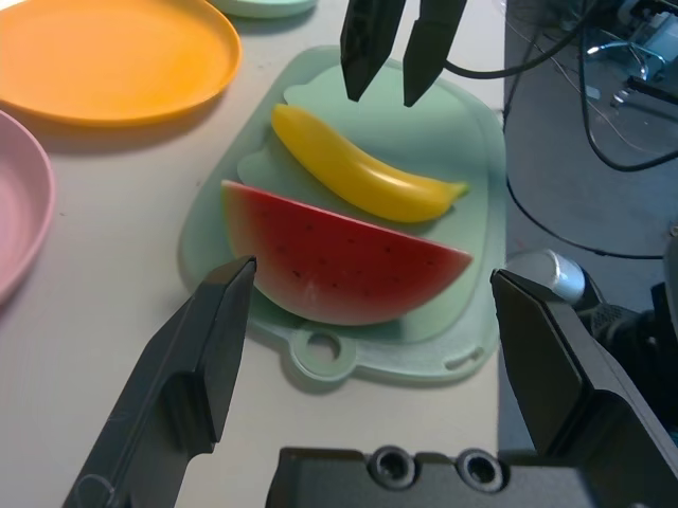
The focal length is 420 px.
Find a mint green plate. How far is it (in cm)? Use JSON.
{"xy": [448, 138], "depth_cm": 38.2}
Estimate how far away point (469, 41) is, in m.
0.525
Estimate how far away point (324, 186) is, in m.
0.309
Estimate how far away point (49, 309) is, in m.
0.218
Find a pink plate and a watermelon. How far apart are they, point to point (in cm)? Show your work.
Pink plate: pixel (27, 177), depth ≈ 24.8 cm
Watermelon: pixel (333, 269), depth ≈ 21.1 cm
Gap in the image plane ≈ 19.2 cm
Depth gap = 24.8 - 21.1 = 3.7 cm
Straight-line distance = √(gap in the image plane² + depth gap²) = √(19.2² + 3.7²) = 19.6 cm
